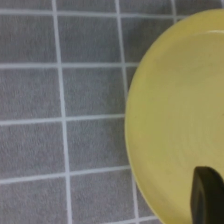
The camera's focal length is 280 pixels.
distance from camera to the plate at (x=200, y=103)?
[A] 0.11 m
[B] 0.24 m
B

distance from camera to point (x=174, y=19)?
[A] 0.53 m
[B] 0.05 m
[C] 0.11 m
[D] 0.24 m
D

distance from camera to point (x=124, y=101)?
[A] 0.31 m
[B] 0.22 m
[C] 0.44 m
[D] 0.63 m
B

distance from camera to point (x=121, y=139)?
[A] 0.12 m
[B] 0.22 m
B

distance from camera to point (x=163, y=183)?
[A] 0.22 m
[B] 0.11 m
A

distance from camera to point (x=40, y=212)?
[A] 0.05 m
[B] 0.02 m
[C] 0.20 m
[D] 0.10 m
C

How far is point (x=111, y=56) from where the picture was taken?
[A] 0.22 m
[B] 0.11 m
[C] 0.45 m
A

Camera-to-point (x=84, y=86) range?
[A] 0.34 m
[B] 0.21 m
B

